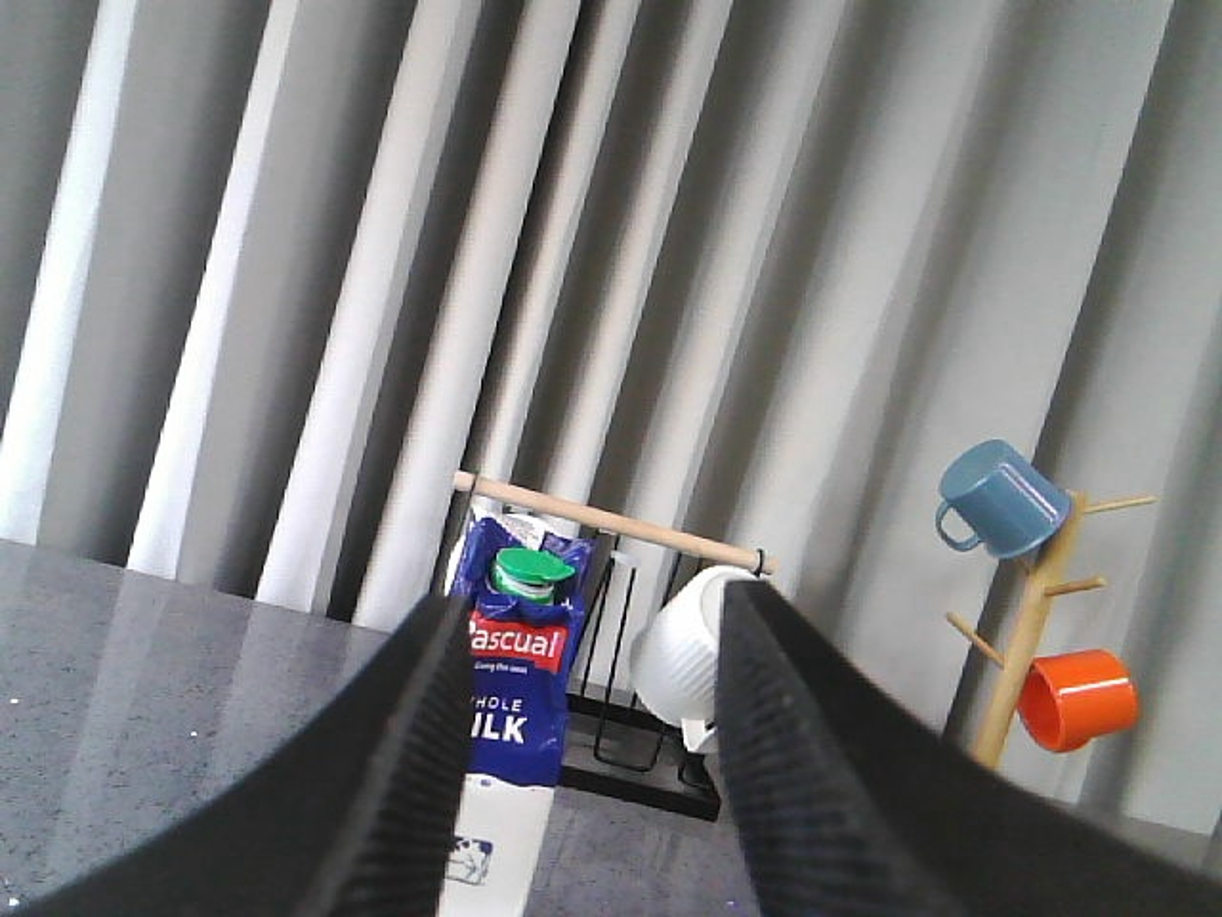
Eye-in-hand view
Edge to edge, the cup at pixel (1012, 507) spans 9.4 centimetres.
